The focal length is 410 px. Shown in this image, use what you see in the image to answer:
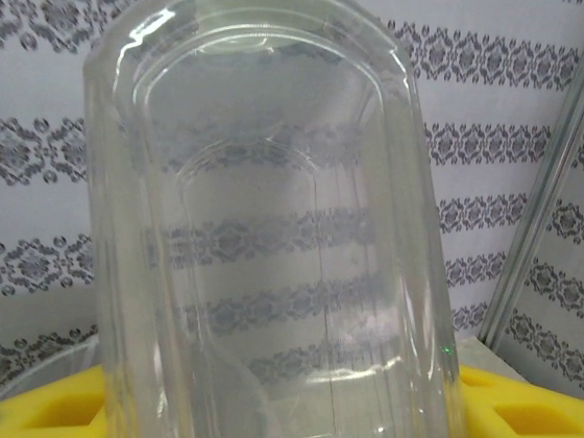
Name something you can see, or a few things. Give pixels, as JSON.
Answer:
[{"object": "clear bottle", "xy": [276, 244]}]

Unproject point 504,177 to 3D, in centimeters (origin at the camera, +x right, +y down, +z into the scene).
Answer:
(40.3, -7.8, 76.7)

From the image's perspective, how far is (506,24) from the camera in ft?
2.035

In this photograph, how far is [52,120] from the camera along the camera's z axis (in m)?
0.427

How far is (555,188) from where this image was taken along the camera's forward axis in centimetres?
78.6

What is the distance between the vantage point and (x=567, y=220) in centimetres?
78.3

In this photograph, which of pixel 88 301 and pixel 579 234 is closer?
pixel 88 301

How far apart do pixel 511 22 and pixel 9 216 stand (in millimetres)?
731

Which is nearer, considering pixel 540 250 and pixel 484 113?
pixel 484 113

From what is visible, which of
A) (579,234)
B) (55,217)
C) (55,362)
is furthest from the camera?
(579,234)

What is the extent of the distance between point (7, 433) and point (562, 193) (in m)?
0.927

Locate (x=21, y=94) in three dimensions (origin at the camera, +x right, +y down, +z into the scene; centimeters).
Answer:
(-26.6, -12.2, 40.7)

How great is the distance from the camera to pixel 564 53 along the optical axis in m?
0.694

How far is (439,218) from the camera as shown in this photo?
74.1 cm

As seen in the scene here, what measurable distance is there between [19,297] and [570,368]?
967 millimetres

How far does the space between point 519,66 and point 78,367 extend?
0.767 meters

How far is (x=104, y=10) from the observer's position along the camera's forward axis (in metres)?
0.408

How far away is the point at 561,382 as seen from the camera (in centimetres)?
82.5
